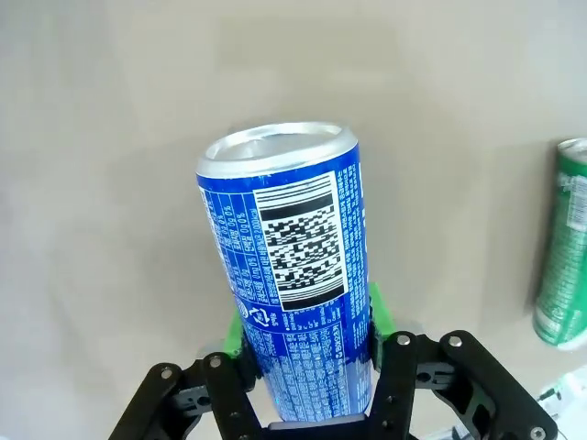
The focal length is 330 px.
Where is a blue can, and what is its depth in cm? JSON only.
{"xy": [289, 275], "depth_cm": 10.3}
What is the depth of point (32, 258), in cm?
17.3
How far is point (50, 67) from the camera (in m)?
0.127
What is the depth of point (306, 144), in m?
0.093
